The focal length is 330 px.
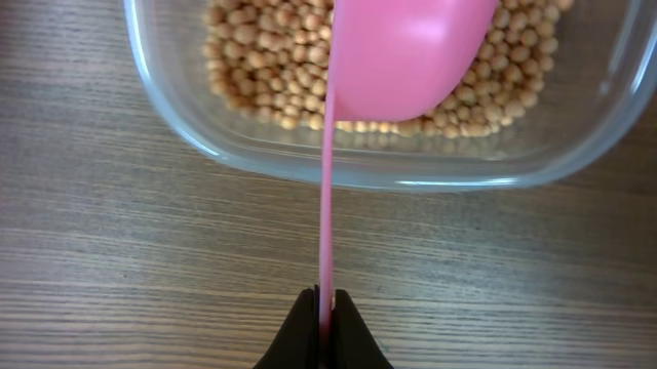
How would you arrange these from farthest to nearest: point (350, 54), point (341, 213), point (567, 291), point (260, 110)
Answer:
point (567, 291) > point (341, 213) > point (260, 110) > point (350, 54)

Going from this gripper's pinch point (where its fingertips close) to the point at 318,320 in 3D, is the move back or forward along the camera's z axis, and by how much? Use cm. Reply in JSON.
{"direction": "back", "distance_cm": 1.7}

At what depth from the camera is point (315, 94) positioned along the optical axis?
0.138 metres

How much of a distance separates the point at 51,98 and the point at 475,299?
0.271m

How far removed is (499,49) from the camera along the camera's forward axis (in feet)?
0.438

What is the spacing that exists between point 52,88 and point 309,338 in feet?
0.607

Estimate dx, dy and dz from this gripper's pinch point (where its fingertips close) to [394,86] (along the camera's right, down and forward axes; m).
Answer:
(0.023, -0.067, 0.016)

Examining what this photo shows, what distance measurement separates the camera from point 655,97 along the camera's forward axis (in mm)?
179

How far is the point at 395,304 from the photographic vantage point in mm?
217

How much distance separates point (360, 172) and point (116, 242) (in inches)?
6.38

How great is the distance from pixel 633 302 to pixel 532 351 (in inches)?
2.89

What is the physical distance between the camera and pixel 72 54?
161mm

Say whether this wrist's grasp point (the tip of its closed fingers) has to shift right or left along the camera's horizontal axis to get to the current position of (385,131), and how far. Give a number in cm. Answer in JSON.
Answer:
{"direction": "right", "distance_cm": 2.6}

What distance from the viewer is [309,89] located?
0.139m

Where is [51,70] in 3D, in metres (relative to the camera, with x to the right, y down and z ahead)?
(-0.135, -0.057, 0.163)

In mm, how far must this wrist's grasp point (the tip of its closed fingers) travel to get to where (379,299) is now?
132

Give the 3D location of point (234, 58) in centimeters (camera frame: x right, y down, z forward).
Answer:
(-3.5, -4.8, 12.8)

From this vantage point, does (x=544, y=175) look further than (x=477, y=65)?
No

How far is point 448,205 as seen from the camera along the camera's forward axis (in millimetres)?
195

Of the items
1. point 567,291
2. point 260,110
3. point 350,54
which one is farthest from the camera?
point 567,291

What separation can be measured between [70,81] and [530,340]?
323 millimetres

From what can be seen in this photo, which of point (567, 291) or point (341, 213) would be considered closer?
point (341, 213)

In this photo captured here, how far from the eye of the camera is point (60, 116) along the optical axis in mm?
170

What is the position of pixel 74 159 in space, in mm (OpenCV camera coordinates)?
(-135, -13, 178)

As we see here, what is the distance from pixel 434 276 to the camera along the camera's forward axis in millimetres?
211

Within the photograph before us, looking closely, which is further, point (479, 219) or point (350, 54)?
point (479, 219)

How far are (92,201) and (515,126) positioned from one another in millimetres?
217
